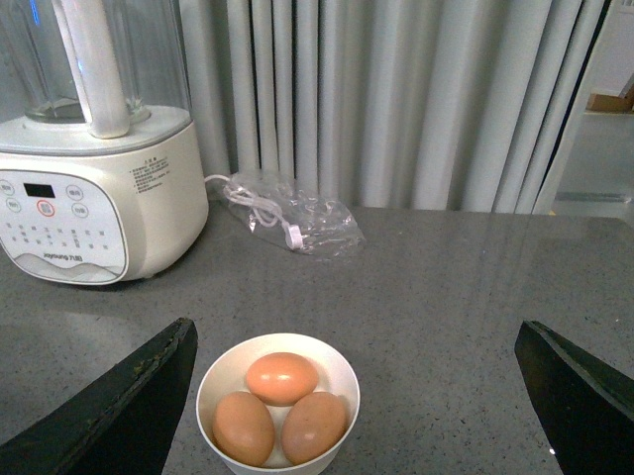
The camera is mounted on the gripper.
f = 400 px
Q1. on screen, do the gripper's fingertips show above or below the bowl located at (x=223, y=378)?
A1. above

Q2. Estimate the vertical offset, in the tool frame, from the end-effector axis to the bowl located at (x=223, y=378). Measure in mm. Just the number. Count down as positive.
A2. +176

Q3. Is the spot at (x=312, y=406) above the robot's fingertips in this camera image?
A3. no

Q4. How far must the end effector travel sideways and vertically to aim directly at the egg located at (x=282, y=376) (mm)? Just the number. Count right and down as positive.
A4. -36, +174

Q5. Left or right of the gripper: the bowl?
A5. left

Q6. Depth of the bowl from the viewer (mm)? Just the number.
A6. 307

